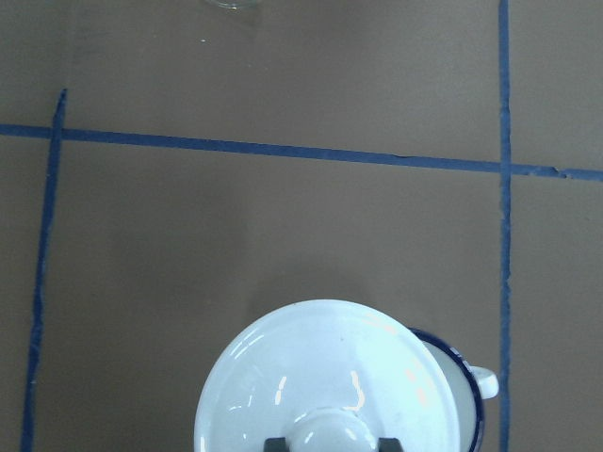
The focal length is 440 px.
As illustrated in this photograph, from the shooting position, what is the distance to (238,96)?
1.293 feet

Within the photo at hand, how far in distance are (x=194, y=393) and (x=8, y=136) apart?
274mm

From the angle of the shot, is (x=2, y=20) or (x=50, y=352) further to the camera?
(x=2, y=20)

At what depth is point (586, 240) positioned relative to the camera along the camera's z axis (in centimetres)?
40.3

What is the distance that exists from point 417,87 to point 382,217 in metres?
0.13

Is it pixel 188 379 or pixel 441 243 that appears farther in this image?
pixel 441 243

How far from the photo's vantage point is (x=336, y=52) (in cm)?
40.4

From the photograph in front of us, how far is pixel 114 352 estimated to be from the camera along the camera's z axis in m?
0.37

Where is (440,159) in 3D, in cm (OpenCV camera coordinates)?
(12.7, -6.3, 40.0)

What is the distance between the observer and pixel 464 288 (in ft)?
1.28

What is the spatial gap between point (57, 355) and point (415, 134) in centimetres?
36.5

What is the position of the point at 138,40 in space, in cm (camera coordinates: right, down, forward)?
(-14.7, -16.9, 39.3)

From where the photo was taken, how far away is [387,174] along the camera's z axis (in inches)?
15.58

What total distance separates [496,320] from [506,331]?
0.01 metres

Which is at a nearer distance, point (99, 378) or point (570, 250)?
point (99, 378)

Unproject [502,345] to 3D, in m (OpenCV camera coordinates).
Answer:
(0.179, 0.105, 0.390)

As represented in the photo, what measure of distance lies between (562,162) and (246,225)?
0.30 metres

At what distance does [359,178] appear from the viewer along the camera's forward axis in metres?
0.39

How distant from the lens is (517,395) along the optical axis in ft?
1.27

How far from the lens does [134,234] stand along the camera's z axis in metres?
0.38

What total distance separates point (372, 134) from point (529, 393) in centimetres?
27.1
